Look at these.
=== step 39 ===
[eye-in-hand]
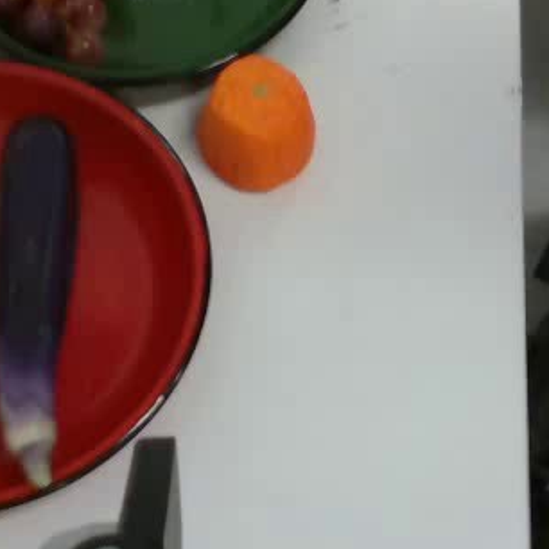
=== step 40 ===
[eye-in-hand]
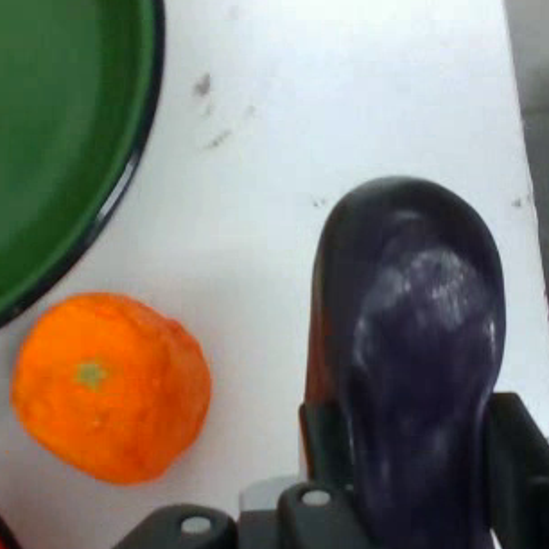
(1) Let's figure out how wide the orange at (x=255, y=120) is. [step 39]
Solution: 63 millimetres
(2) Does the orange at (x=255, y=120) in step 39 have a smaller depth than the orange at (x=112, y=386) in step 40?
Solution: No
